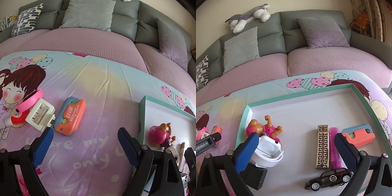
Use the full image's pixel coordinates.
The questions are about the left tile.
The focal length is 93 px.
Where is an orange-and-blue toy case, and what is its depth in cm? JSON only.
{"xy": [71, 118], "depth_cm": 15.0}
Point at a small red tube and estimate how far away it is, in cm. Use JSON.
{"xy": [15, 120], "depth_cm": 14.3}
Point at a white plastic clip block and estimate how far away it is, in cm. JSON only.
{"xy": [41, 116], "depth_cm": 14.8}
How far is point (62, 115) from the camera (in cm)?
15.3
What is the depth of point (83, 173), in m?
0.120
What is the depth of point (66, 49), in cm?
33.2
